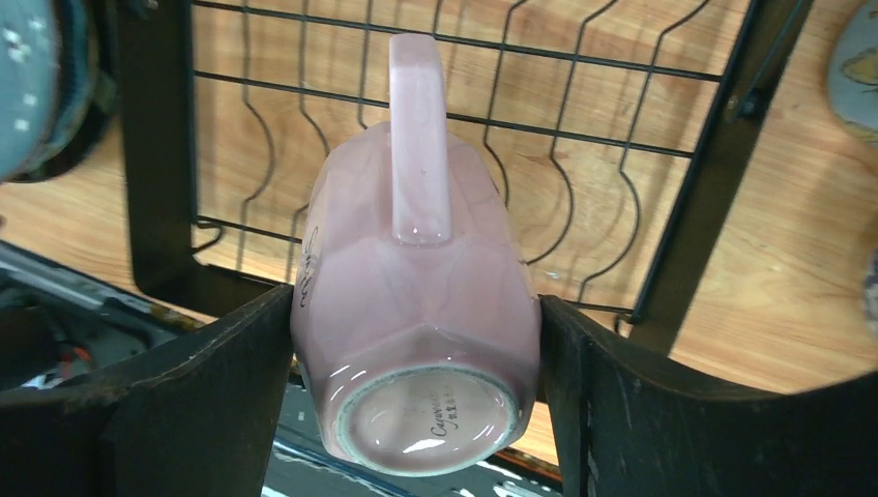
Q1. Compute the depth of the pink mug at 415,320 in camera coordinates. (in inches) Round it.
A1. 4

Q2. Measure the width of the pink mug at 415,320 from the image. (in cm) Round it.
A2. 6

